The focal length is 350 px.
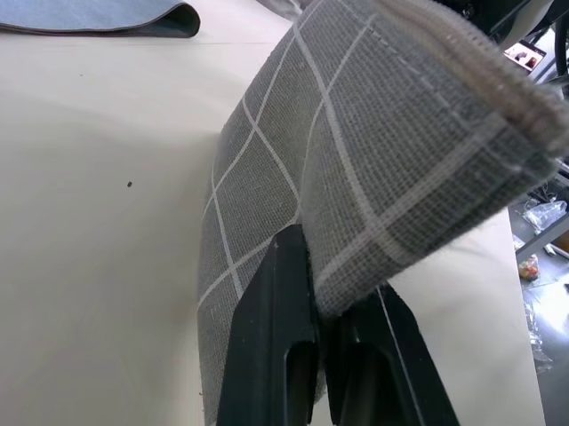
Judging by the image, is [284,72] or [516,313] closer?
[284,72]

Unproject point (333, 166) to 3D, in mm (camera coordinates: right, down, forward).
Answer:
(10, -10, 72)

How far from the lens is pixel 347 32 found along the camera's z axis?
9.1 cm

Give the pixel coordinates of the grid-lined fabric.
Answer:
(356, 134)

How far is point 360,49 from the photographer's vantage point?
0.081 meters

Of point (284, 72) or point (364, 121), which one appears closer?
point (364, 121)

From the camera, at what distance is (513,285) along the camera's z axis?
31.7cm

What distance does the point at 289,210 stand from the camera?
0.103 meters

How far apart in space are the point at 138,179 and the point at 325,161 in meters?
0.147

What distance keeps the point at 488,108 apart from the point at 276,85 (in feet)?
0.286

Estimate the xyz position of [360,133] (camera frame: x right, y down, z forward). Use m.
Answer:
(0.015, -0.016, 0.069)

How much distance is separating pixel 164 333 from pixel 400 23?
0.127 m

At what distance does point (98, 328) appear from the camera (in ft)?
0.420

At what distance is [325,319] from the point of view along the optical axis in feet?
0.210

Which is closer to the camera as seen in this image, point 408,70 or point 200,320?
point 408,70

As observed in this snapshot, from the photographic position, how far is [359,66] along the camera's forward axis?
7.8 cm

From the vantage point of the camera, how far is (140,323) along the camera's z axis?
0.441 ft
